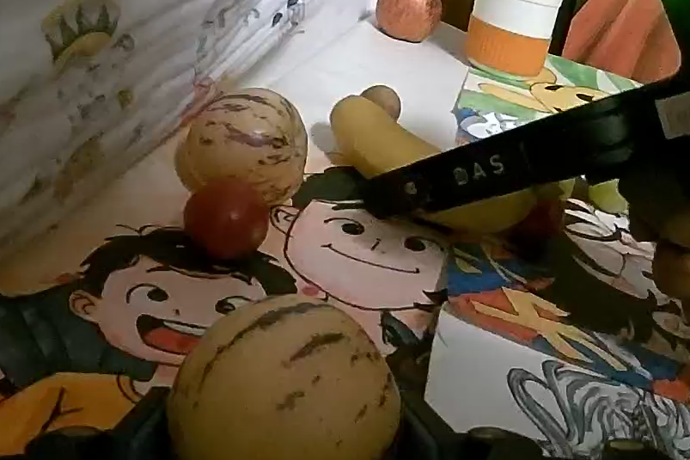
Operator: To reach the red tomato at (225, 217), which vertical direction in the picture must the large banana at (373, 143) travel?
Robot: down
Operator: Can you tell me if the red tomato at (225, 217) is right or left of the large banana at (373, 143) in this shot?
Robot: left
Operator: For grasp planning: is the width of the red tomato at (225, 217) less than 2 centimetres?
Robot: nope
